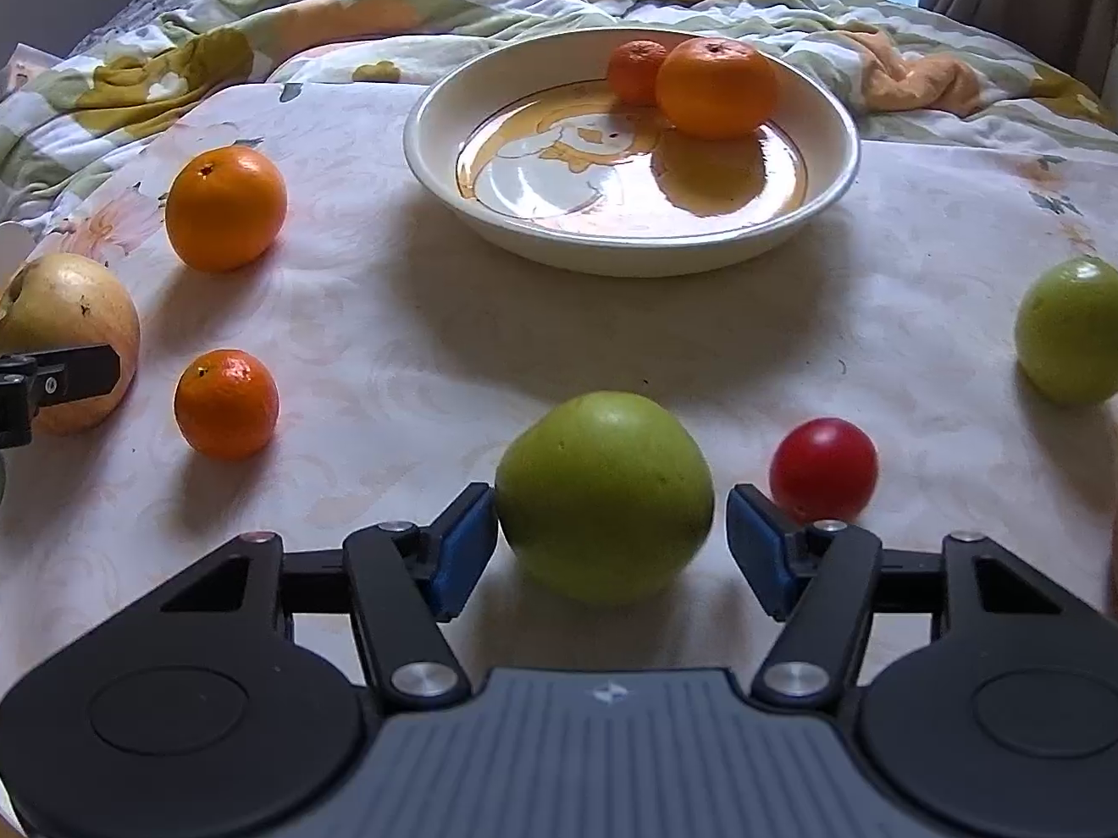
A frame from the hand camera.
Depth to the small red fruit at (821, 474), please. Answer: 6.2 inches.
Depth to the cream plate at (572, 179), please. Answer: 10.6 inches.
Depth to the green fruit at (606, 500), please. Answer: 4.5 inches.
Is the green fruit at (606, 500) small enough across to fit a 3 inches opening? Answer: Yes.
